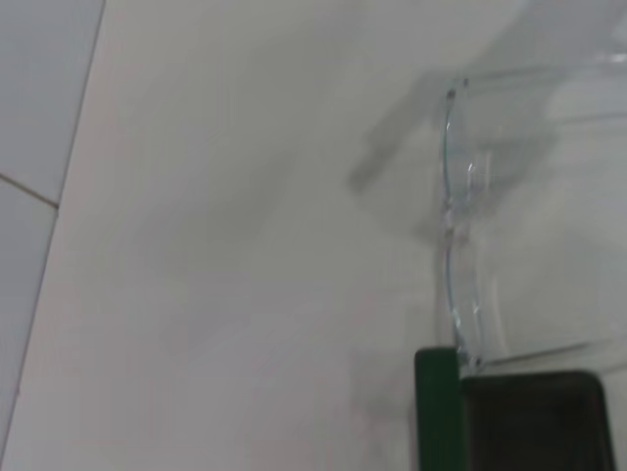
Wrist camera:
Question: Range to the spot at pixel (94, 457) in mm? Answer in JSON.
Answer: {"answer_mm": 383}

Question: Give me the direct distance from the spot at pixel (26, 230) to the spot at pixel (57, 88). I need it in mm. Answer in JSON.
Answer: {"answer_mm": 122}

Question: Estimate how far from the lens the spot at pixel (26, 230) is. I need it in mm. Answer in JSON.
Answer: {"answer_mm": 438}

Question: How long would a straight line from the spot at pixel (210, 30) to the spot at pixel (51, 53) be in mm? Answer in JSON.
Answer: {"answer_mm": 127}

